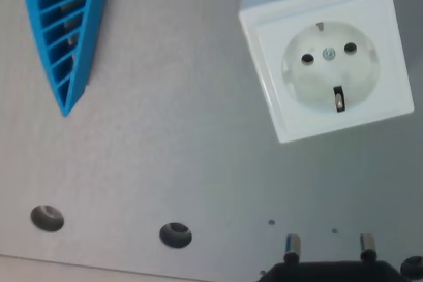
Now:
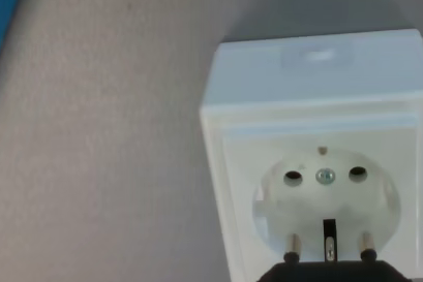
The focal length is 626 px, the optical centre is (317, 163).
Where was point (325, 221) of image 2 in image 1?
[334, 88]
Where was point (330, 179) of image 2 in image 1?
[332, 55]
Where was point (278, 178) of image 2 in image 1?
[297, 59]
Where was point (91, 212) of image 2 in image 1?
[176, 124]
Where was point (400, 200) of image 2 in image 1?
[377, 53]
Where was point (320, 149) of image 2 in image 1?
[318, 25]
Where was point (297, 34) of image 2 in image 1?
out of view
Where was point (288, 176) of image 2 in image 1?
[304, 59]
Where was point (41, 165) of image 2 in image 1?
[139, 94]
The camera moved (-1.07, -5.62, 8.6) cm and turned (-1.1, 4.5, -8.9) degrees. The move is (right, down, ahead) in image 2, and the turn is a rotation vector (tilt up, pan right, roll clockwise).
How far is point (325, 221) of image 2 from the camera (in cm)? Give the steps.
Match in image 1: (334, 88)
Lens distortion: small
Corrected for the turn = (334, 88) rotated by (1.1, -4.5, 8.9) degrees = (297, 76)
Shift in y = 76 - 221 = -145 px
Pixels from centre = 76 - 163 = -87 px
Depth = (focal length · move down - pixels from centre · move ahead) / shift = (626 · (-5.62) - (-87) · 8.6) / (-145) = (-3518.12 - (-748.2)) / (-145) = -2769.92 / (-145) = 19.1 cm
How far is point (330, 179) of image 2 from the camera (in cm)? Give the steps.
Match in image 1: (332, 55)
Lens distortion: small
Corrected for the turn = (332, 55) rotated by (1.1, -4.5, 8.9) degrees = (301, 42)
Shift in y = 42 - 179 = -137 px
Pixels from centre = 42 - 163 = -121 px
Depth = (focal length · move down - pixels from centre · move ahead) / shift = (626 · (-5.62) - (-121) · 8.6) / (-137) = (-3518.12 - (-1040.6)) / (-137) = -2477.52 / (-137) = 18.1 cm
